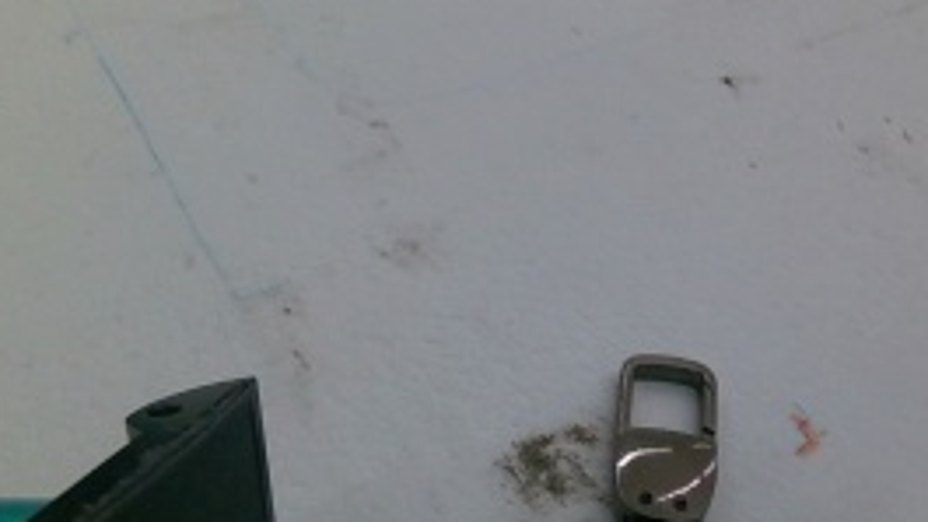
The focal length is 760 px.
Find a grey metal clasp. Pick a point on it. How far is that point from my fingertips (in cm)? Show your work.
Where the fingertips would meet: at (621, 418), depth: about 11.4 cm
Grey metal clasp: at (663, 457), depth: about 15.2 cm
Forward = object depth - fingertip depth = 15.2 - 11.4 = 3.8 cm
Right of the fingertips: about 1.2 cm
Down from the fingertips: about 1.0 cm
Straight-line distance = sqrt(forward^2 + right^2 + down^2) = sqrt(3.8^2 + 1.2^2 + 1.0^2) = 4.1 cm
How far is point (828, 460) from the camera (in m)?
0.162
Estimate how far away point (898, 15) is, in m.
0.284
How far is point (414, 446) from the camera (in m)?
0.159
